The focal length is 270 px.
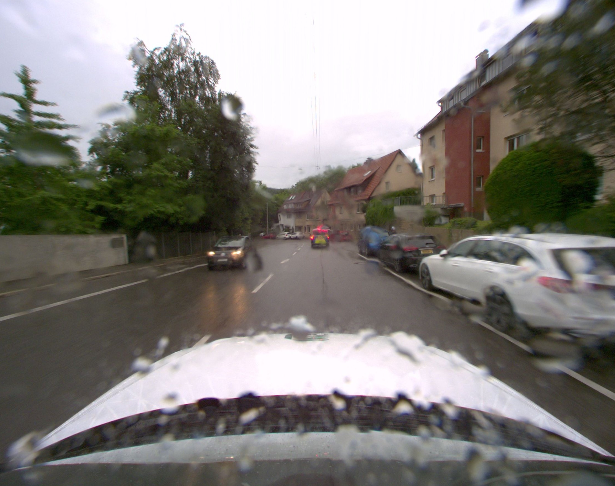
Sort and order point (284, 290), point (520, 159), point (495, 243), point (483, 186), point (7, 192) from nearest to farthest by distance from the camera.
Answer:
point (495, 243) → point (284, 290) → point (520, 159) → point (483, 186) → point (7, 192)

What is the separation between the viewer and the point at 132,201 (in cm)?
1445

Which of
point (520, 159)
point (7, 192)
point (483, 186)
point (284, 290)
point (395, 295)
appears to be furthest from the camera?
point (7, 192)

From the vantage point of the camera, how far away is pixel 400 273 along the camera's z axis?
384 inches

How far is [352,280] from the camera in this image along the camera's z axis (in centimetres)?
866

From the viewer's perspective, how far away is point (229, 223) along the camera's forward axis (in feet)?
90.0

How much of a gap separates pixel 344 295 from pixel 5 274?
10317mm

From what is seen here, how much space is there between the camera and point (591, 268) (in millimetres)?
3329

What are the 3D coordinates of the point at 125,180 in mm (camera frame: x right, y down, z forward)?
(-10160, -3432, 14554)

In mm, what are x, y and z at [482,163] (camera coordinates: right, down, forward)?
(11854, -5309, 18201)

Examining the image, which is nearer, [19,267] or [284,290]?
[284,290]

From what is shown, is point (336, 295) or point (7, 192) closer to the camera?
point (336, 295)

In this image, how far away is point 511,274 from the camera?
13.0 feet

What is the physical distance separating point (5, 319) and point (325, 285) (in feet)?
21.9

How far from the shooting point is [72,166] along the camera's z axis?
16.1 meters

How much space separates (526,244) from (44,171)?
17.2m

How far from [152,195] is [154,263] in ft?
11.9

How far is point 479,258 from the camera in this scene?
200 inches

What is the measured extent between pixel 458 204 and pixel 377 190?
17.6 m

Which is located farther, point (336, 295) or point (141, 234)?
point (141, 234)

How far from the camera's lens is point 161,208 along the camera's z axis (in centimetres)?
1439

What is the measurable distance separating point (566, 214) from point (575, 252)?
525cm

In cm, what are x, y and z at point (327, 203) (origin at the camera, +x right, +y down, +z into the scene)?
(385, -776, 5284)
